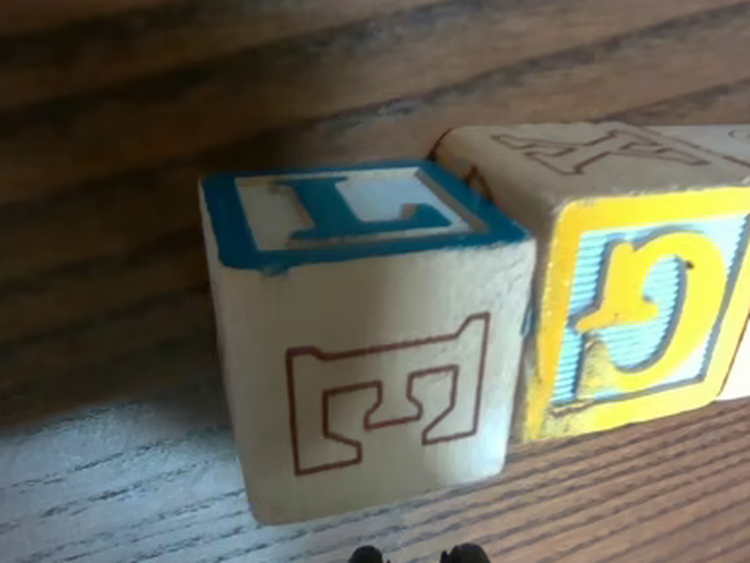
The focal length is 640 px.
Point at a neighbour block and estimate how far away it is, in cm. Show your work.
Pixel: (373, 264)
Edge pixels: (222, 352), (525, 312)
Size in the image = √((525 - 222)² + (352 - 312)²) = 306 px
Physical size ≈ 2.9 cm
Depth = focal length × physical size / size in the image = 640 × 2.9 / 306 = 6.1 cm
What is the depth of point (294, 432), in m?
0.062
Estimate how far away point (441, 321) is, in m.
0.061
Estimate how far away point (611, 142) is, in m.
0.079
